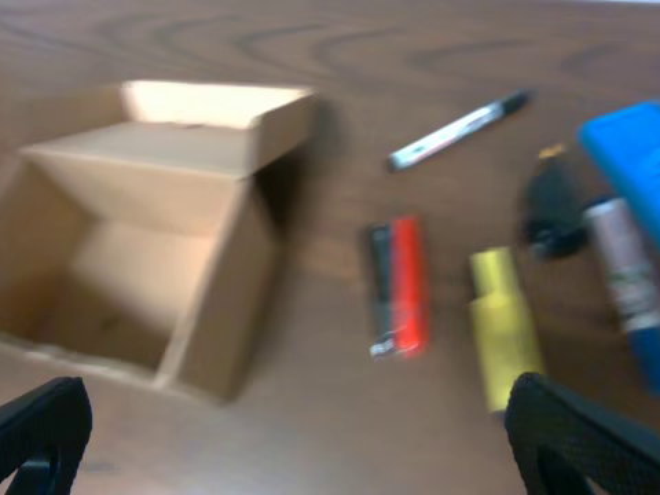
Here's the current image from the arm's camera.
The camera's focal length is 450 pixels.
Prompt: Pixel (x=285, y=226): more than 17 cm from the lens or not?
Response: Yep

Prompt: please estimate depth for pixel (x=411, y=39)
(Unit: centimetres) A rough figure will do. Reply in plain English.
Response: The distance between the lens and pixel (x=411, y=39) is 46 cm.

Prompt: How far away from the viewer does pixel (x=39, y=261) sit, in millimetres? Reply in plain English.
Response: The depth of pixel (x=39, y=261) is 357 mm.

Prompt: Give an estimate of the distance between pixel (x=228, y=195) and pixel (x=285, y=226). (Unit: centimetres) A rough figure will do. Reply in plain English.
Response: Straight-line distance, pixel (x=228, y=195) to pixel (x=285, y=226): 9 cm.

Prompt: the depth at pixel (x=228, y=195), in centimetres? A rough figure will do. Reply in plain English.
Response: Pixel (x=228, y=195) appears at a camera distance of 30 cm.

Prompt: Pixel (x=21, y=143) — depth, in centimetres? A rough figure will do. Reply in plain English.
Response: Seen from the camera, pixel (x=21, y=143) lies at a depth of 46 cm.

